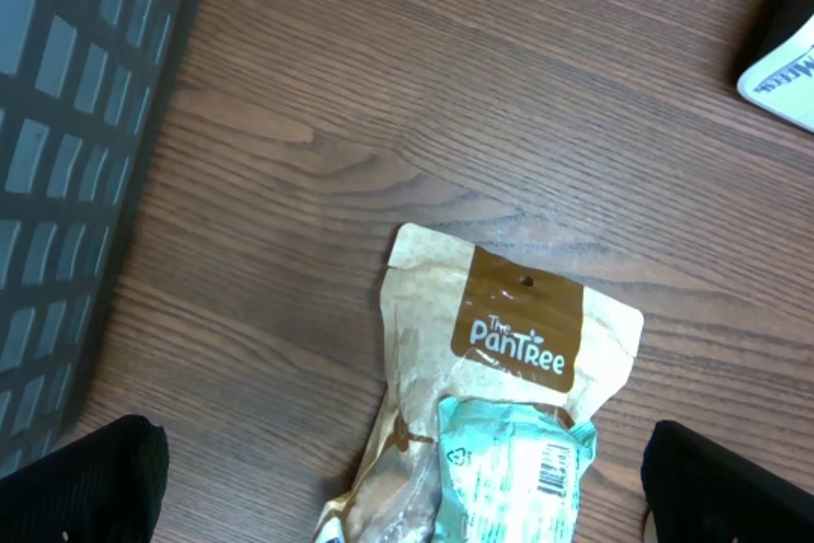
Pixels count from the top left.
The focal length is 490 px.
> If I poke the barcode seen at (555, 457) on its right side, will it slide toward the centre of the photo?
yes
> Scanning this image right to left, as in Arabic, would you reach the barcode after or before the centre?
before
